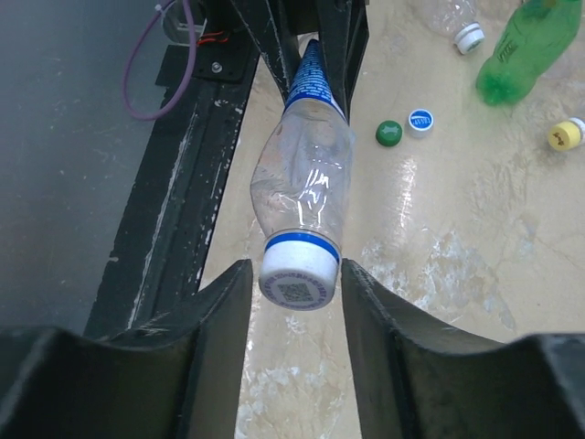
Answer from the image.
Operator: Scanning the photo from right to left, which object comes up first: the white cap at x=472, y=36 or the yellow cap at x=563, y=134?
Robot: The yellow cap.
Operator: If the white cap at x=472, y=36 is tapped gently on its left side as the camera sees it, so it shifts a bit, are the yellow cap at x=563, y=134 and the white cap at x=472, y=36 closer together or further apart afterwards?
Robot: Closer together.
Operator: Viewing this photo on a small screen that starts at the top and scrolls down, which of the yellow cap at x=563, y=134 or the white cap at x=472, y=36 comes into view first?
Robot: The white cap.
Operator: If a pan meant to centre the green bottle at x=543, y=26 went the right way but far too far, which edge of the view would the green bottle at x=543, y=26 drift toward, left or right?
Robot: Left.
